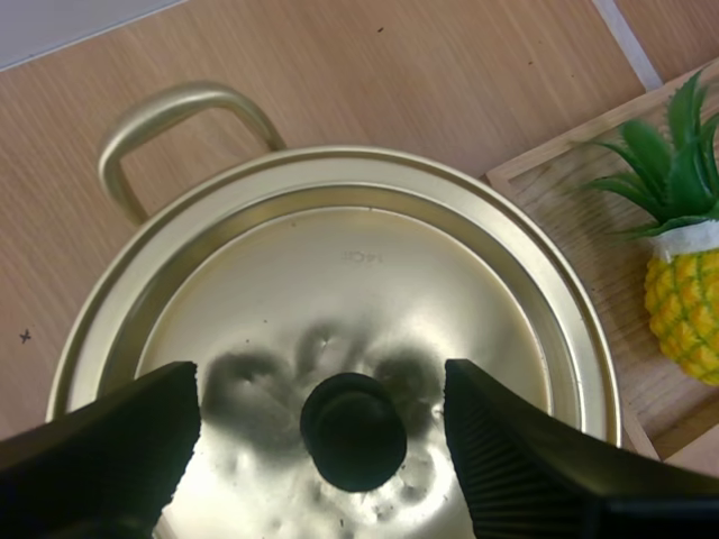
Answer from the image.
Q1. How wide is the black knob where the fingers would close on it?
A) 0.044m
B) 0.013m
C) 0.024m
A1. C

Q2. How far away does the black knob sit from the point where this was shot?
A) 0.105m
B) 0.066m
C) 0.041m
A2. A

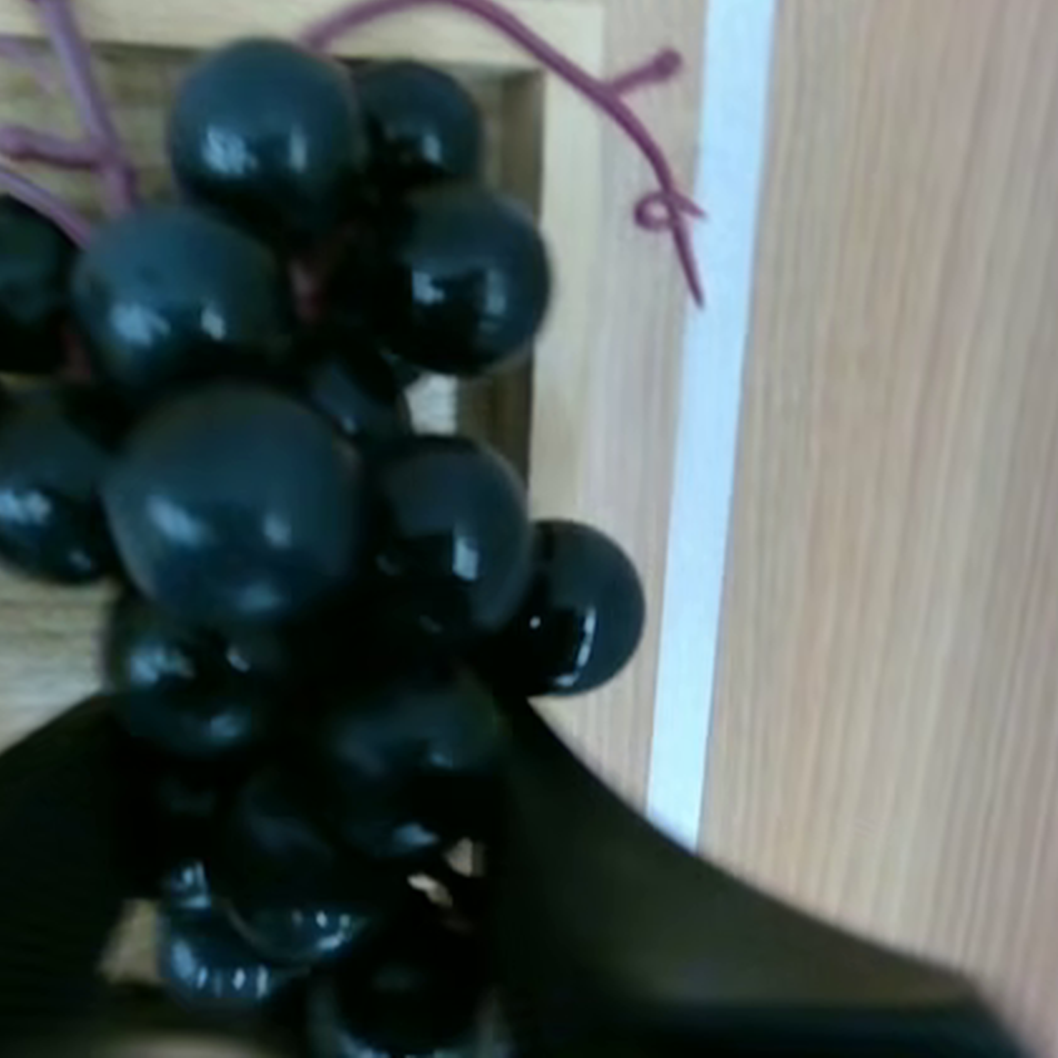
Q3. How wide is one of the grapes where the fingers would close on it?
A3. 0.021m

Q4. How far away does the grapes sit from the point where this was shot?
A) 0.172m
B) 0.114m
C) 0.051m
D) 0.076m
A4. D

